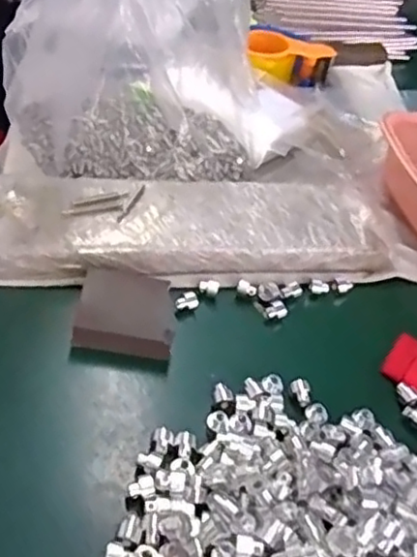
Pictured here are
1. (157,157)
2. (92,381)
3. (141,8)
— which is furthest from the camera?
(141,8)

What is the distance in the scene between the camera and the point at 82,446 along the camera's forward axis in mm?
485

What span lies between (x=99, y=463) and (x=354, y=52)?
2.548 ft

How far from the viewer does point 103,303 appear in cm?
53.6

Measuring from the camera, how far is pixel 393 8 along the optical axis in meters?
1.053

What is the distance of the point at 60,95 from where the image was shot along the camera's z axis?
770 mm

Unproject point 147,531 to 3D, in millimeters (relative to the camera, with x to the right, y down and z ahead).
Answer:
(-41, 160, 436)

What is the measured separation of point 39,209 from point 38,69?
250 millimetres

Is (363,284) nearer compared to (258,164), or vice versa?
(363,284)

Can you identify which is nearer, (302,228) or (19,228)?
(19,228)

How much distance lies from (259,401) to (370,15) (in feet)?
2.521

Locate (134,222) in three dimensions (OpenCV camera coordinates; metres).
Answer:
(-0.070, -0.054, 0.603)

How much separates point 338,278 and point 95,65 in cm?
38.7

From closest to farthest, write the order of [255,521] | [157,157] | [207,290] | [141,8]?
[255,521]
[207,290]
[157,157]
[141,8]

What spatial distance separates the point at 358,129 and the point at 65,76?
383mm

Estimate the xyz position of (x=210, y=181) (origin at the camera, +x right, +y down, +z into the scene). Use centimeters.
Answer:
(0.2, -10.2, 67.2)

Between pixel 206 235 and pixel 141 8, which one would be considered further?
pixel 141 8

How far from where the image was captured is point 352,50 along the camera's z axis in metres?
1.001

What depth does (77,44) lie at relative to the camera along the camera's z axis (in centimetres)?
73.8

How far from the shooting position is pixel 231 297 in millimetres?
614

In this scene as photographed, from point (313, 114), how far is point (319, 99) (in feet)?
0.194

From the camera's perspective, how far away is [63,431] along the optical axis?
489 millimetres

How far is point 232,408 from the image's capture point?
1.681 feet
